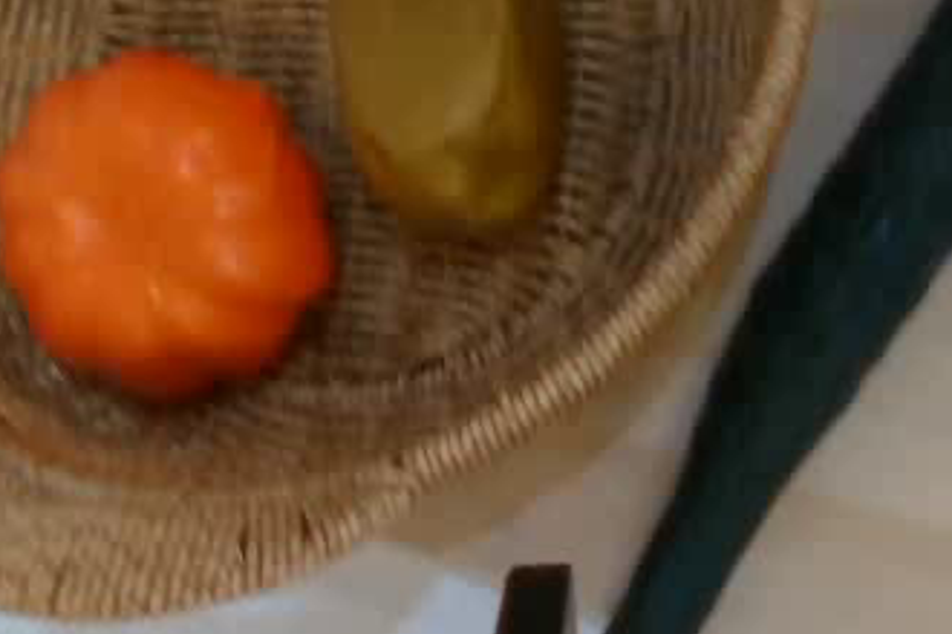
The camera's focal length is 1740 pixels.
<question>If you use the orange pumpkin at (165, 220) as a reference, is the brown potato at (448, 56) on the left or the right in the photo?</question>
<answer>right</answer>
<question>With the basket at (725, 220) as the goal, is the required motion of the brown potato at (448, 56) to the left or to the right in the image?</question>
<answer>right</answer>
<question>If the gripper fingers can only open to 6 centimetres, is the orange pumpkin at (165, 220) narrow enough to fit between them? Reply YES or NO.</question>
<answer>NO</answer>
<question>With the brown potato at (448, 56) as the fixed target, is the basket at (725, 220) moved down or up in the image?</question>
<answer>up</answer>
<question>Tell me whether the brown potato at (448, 56) needs to go down or up in the image to reach the orange pumpkin at (165, 220).</question>
<answer>down</answer>
